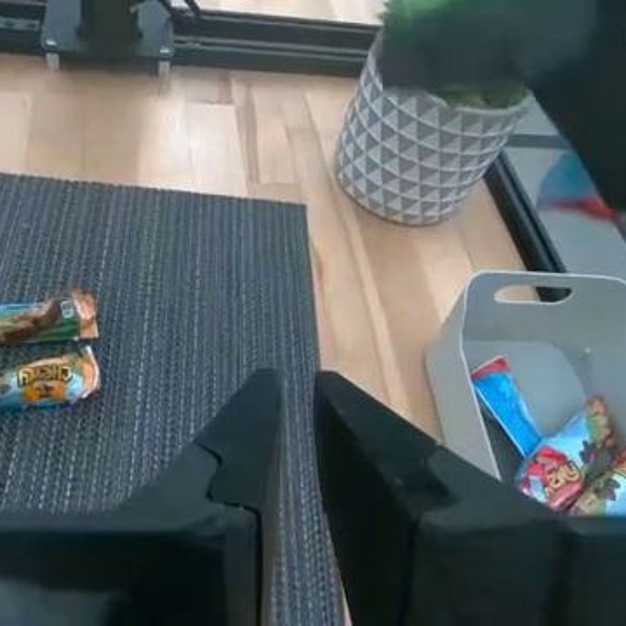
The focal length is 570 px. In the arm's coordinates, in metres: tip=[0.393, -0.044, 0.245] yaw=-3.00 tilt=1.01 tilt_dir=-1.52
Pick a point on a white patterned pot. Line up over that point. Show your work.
White patterned pot: at (419, 146)
Where the gripper would land: (193, 620)
Gap right in the image ≈ 0.149 m
Gap up in the image ≈ 0.307 m
Image right, in the arm's axes = (cos(yaw), sin(yaw)) = (cos(-3.00), sin(-3.00)) = (-0.990, -0.141)
Image up, in the arm's axes = (-sin(yaw), cos(yaw)) = (0.141, -0.990)
Move = gap right × image right + gap up × image up = 0.149 × (-0.990, -0.141) + 0.307 × (0.141, -0.990) = (-0.104, -0.325) m
New position = tip + move = (0.393, -0.044) + (-0.104, -0.325) = (0.289, -0.369) m
Length of the move = √((-0.104)² + (-0.325)²) = 0.341 m
Lined up before the move (within 0.02 m)? 0.341 ≥ 0.02, so no
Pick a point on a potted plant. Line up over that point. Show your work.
Potted plant: at (439, 105)
Where the gripper would land: (193, 620)
Gap right in the image ≈ 0.147 m
Gap up in the image ≈ 0.304 m
Image right, in the arm's axes = (cos(yaw), sin(yaw)) = (cos(-3.00), sin(-3.00)) = (-0.990, -0.141)
Image up, in the arm's axes = (-sin(yaw), cos(yaw)) = (0.141, -0.990)
Move = gap right × image right + gap up × image up = 0.147 × (-0.990, -0.141) + 0.304 × (0.141, -0.990) = (-0.103, -0.322) m
New position = tip + move = (0.393, -0.044) + (-0.103, -0.322) = (0.290, -0.366) m
Length of the move = √((-0.103)² + (-0.322)²) = 0.338 m
Lined up before the move (within 0.02 m)? 0.338 ≥ 0.02, so no
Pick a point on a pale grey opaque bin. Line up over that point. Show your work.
Pale grey opaque bin: at (585, 345)
Where the gripper would land: (193, 620)
Gap right in the image ≈ 0.284 m
Gap up in the image ≈ 0.184 m
Image right, in the arm's axes = (cos(yaw), sin(yaw)) = (cos(-3.00), sin(-3.00)) = (-0.990, -0.141)
Image up, in the arm's axes = (-sin(yaw), cos(yaw)) = (0.141, -0.990)
Move = gap right × image right + gap up × image up = 0.284 × (-0.990, -0.141) + 0.184 × (0.141, -0.990) = (-0.255, -0.222) m
New position = tip + move = (0.393, -0.044) + (-0.255, -0.222) = (0.138, -0.266) m
Length of the move = √((-0.255)² + (-0.222)²) = 0.338 m
Lined up before the move (within 0.02 m)? 0.338 ≥ 0.02, so no
